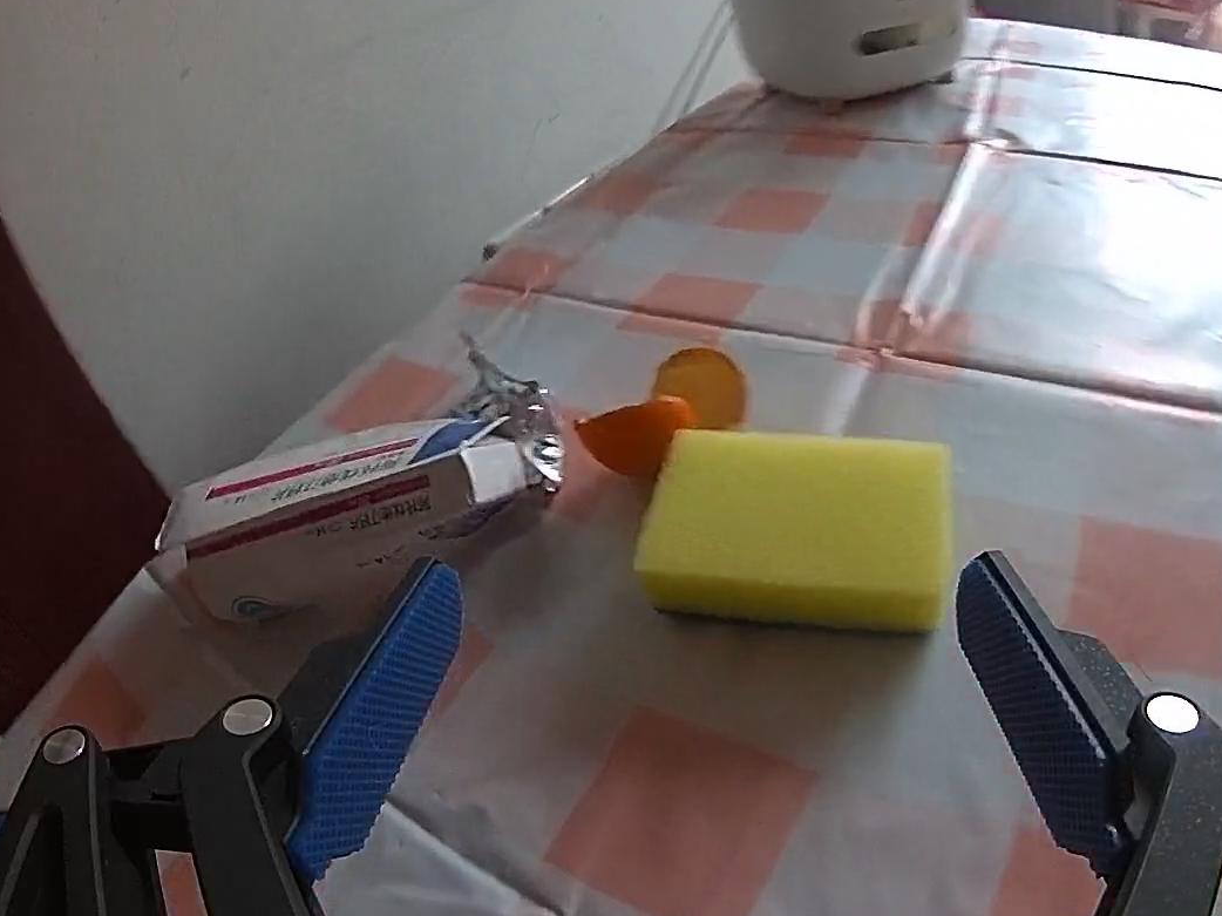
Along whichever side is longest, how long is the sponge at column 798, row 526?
0.089 metres
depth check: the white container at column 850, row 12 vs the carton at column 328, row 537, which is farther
The white container
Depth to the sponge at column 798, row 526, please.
0.199 metres
